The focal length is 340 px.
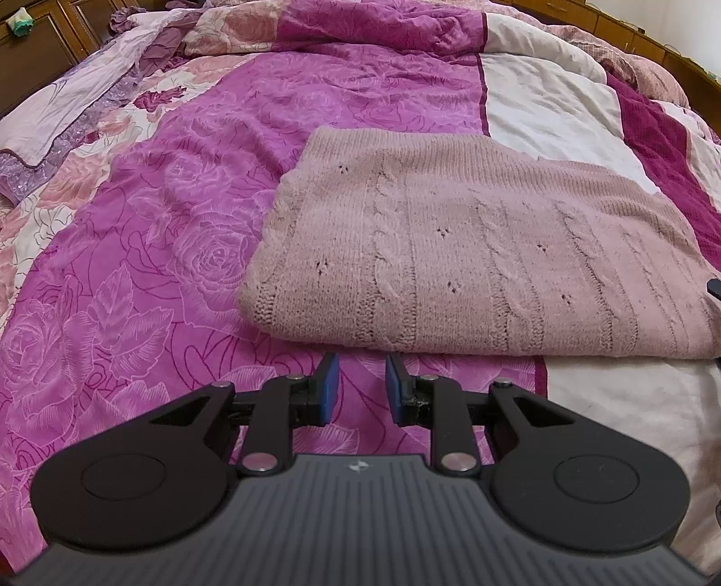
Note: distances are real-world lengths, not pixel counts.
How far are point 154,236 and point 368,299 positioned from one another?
18.5 centimetres

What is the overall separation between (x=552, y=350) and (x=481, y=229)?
99 mm

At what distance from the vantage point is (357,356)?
0.183 meters

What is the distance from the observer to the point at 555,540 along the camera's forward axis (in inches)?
1.36

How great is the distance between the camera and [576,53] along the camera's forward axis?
0.462 metres

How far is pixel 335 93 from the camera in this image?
37.5cm

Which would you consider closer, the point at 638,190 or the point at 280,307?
the point at 280,307

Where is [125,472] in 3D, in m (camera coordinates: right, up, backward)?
(-0.047, -0.038, -0.047)

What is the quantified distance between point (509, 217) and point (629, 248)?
4.95 inches

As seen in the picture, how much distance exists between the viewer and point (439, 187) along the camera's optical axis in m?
0.259

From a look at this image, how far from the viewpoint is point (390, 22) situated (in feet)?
1.526

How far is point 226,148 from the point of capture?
0.309 m

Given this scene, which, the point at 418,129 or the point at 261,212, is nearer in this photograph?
the point at 261,212

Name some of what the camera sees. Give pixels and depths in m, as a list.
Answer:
- bedspread (158, 235): 0.234 m
- folded pink knit sweater (473, 253): 0.210 m

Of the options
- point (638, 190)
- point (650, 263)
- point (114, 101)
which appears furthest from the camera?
point (114, 101)

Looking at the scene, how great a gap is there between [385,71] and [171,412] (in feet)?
1.775

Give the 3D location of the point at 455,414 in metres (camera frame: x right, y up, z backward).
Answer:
(0.024, -0.034, -0.079)

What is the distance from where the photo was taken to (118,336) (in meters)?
0.176
